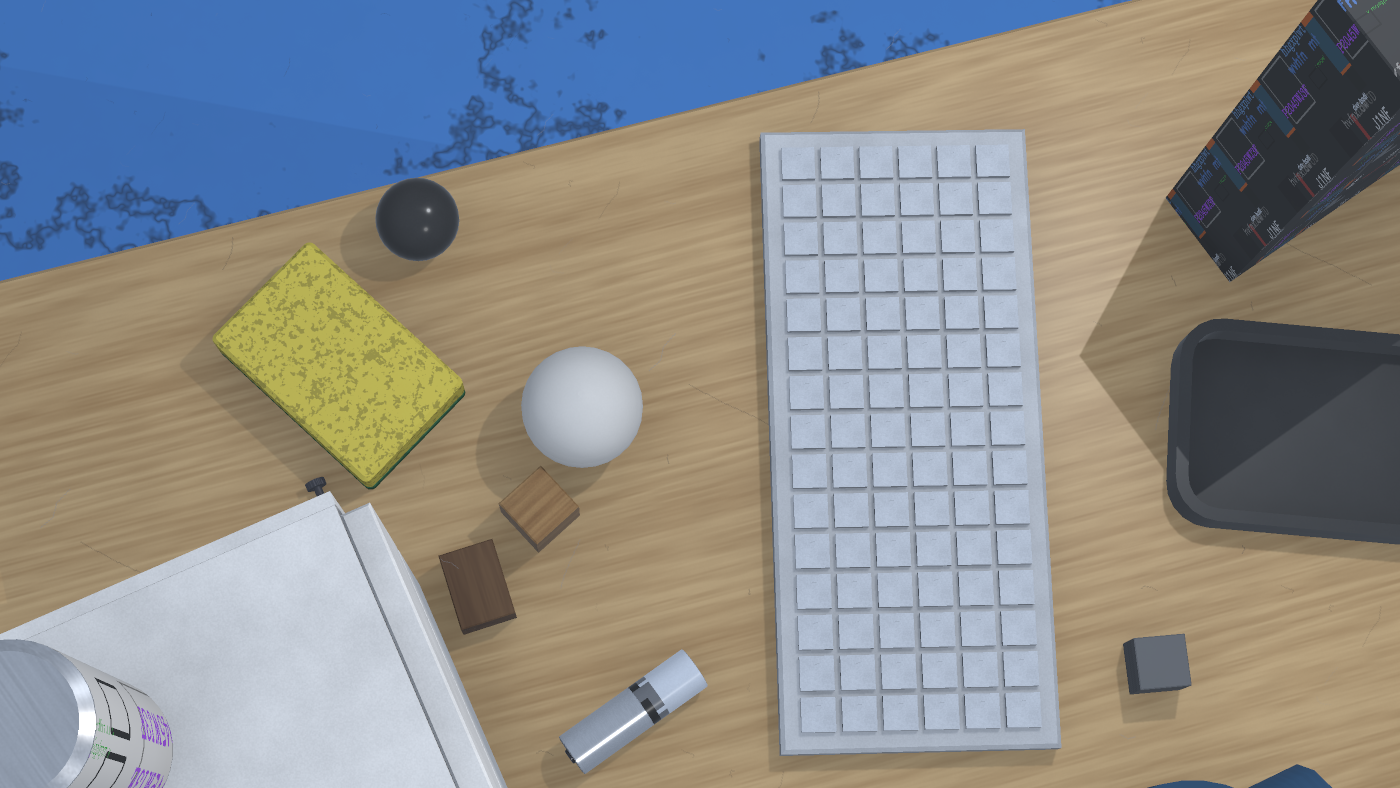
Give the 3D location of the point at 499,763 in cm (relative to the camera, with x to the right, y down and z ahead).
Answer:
(-9.3, 17.1, 106.8)

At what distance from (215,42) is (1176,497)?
1.164 meters

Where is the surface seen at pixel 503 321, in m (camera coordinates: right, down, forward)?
(-0.095, -0.035, 1.114)

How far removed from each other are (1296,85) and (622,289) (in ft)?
1.114

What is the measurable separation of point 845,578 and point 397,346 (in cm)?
23.6

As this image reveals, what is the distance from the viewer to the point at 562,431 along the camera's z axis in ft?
3.452

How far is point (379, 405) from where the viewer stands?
3.535ft

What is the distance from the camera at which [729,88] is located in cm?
200.4

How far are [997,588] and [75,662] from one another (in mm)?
492

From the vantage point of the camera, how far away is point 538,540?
41.92 inches

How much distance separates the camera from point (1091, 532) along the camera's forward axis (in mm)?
1102

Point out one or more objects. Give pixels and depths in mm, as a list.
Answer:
- keyboard (906, 444): 1093 mm

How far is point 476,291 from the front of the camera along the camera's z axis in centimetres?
111.7

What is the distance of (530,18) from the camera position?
201.2 centimetres

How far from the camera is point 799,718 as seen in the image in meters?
1.063

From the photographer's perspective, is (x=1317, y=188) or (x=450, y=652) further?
(x=450, y=652)
